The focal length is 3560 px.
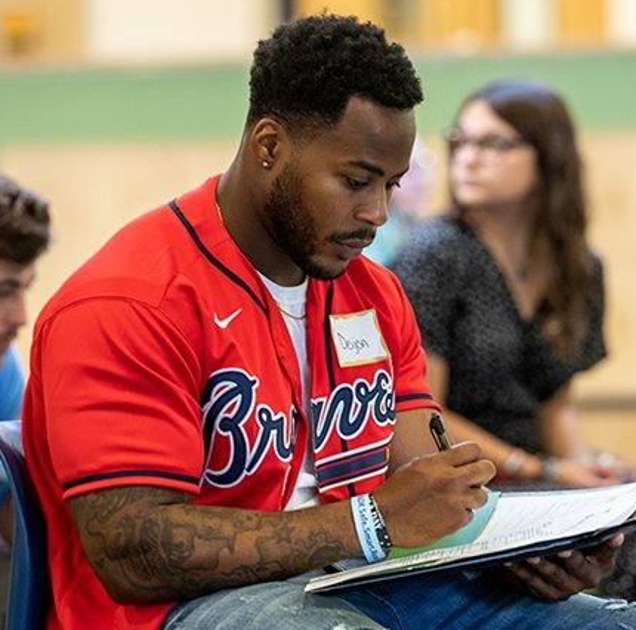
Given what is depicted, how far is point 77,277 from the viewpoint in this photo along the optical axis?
3.45 meters

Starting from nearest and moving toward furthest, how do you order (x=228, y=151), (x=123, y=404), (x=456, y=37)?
(x=123, y=404), (x=228, y=151), (x=456, y=37)

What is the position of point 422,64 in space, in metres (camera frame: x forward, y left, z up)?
(11.43, -0.33, 0.80)

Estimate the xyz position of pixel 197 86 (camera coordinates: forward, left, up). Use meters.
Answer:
(11.64, 0.39, 0.75)

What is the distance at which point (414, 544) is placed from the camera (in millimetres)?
3319

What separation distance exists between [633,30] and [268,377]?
12.6 metres

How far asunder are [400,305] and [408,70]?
0.48m

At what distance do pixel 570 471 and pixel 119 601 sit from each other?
2135 millimetres

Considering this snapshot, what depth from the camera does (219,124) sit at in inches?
457

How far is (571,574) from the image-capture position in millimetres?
3591

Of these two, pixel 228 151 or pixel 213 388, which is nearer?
pixel 213 388

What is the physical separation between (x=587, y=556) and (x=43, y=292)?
7599 millimetres

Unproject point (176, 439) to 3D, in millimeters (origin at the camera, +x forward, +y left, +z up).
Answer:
(3289, 130, -115)

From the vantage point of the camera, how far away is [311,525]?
10.9ft

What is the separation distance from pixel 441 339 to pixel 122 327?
7.35ft

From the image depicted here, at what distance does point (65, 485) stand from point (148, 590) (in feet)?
0.41

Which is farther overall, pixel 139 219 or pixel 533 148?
pixel 533 148

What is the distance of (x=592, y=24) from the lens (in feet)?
54.3

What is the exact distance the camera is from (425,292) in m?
5.55

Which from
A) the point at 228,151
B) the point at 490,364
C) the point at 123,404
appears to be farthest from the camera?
the point at 228,151

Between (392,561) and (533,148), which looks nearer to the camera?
(392,561)

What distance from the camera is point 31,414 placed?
11.6ft

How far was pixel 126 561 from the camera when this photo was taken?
128 inches
